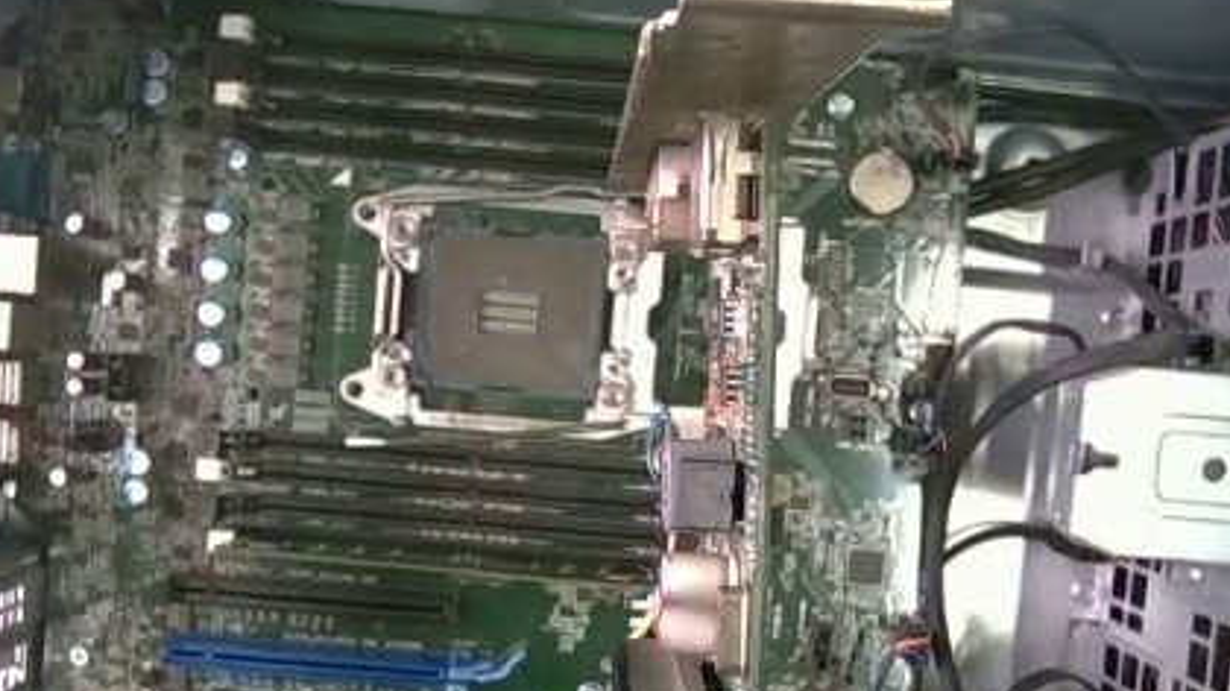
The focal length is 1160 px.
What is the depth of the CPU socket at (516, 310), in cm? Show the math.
True span ≈ 8.6 cm
Endpoints: (375, 303), (647, 318)
Span in the image = √((647 − 375)² + (318 − 303)²) = 272 px
Distance from the camera = focal length × true span ÷ span in the image = 1160 × 8.6 ÷ 272 = 36.7 cm
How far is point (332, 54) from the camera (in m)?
0.358
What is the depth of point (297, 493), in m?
0.368
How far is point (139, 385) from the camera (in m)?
0.366
